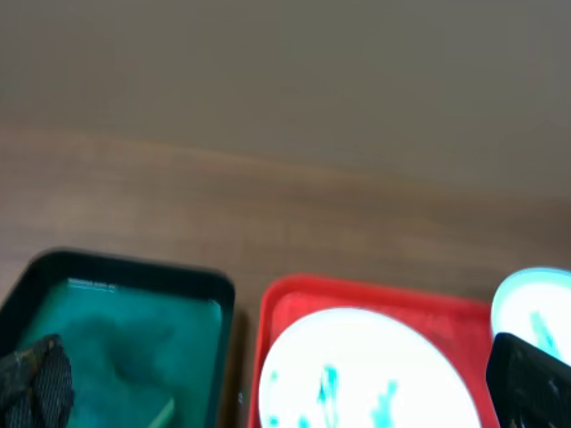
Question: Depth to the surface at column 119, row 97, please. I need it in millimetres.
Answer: 557mm.

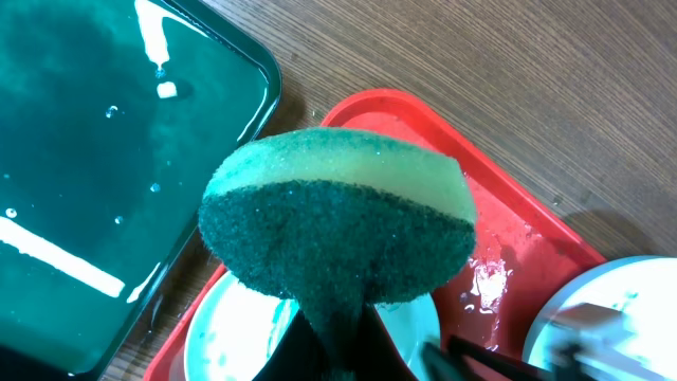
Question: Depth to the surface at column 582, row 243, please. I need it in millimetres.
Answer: 271mm.

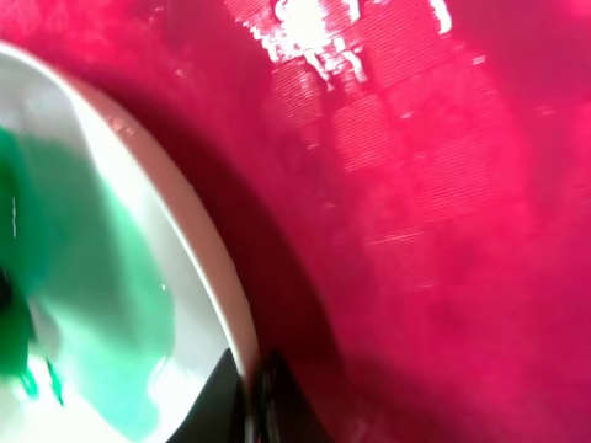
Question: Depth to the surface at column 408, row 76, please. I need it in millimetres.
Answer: 69mm.

